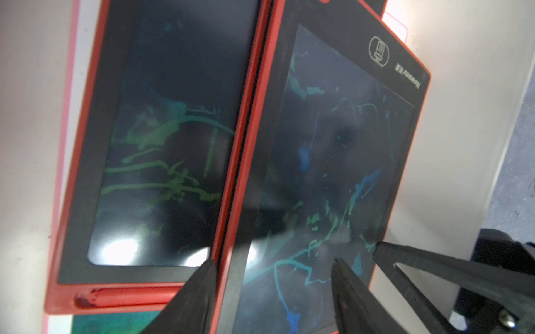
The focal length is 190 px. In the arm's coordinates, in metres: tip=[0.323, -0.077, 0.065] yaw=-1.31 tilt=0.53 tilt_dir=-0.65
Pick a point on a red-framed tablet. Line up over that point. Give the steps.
Red-framed tablet: at (342, 85)
Where the gripper would land: (254, 246)
Offset right in the picture ≈ 0.058 m
Offset up in the picture ≈ 0.093 m
Picture right, in the arm's axes = (cos(yaw), sin(yaw)) = (cos(-1.31), sin(-1.31)) = (0.258, -0.966)
Picture up, in the arm's axes = (-sin(yaw), cos(yaw)) = (0.966, 0.258)
Move = offset right × picture right + offset up × picture up = 0.058 × (0.258, -0.966) + 0.093 × (0.966, 0.258) = (0.105, -0.032) m
Target = tip + move = (0.323, -0.077) + (0.105, -0.032) = (0.428, -0.109) m
Length of the move = √(0.105² + (-0.032)²) = 0.110 m
Already lined up (within 0.02 m)? 0.110 ≥ 0.02, so no
